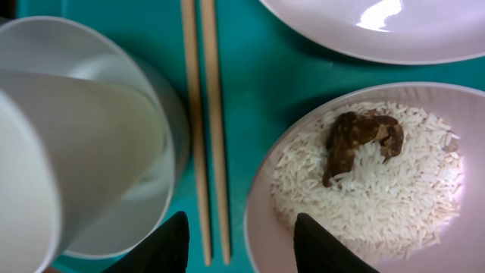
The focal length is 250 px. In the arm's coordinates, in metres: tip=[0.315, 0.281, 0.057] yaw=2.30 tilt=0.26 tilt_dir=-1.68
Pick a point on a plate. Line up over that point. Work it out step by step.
Plate: at (455, 101)
Where the gripper would land: (250, 193)
Offset right in the image ≈ 0.079 m
Offset up in the image ≈ 0.048 m
Image right, in the arm's axes = (cos(yaw), sin(yaw)) = (cos(2.30), sin(2.30)) = (-0.666, 0.746)
Image up, in the arm's axes = (-sin(yaw), cos(yaw)) = (-0.746, -0.666)
Move = offset right × image right + offset up × image up = 0.079 × (-0.666, 0.746) + 0.048 × (-0.746, -0.666) = (-0.088, 0.027) m
Target = tip + move = (0.315, 0.281) + (-0.088, 0.027) = (0.227, 0.308) m
Distance to move = √((-0.088)² + 0.027²) = 0.092 m
Lined up before moving (within 0.02 m)? 0.092 ≥ 0.02, so no
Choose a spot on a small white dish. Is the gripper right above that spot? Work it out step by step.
Small white dish: at (391, 31)
Where the gripper would land: (250, 193)
Offset right in the image ≈ 0.063 m
Offset up in the image ≈ 0.078 m
Image right, in the arm's axes = (cos(yaw), sin(yaw)) = (cos(2.30), sin(2.30)) = (-0.666, 0.746)
Image up, in the arm's axes = (-sin(yaw), cos(yaw)) = (-0.746, -0.666)
Move = offset right × image right + offset up × image up = 0.063 × (-0.666, 0.746) + 0.078 × (-0.746, -0.666) = (-0.100, -0.005) m
Target = tip + move = (0.315, 0.281) + (-0.100, -0.005) = (0.215, 0.276) m
Distance to move = √((-0.100)² + (-0.005)²) = 0.100 m
Lined up (within 0.02 m)? 0.100 ≥ 0.02, so no
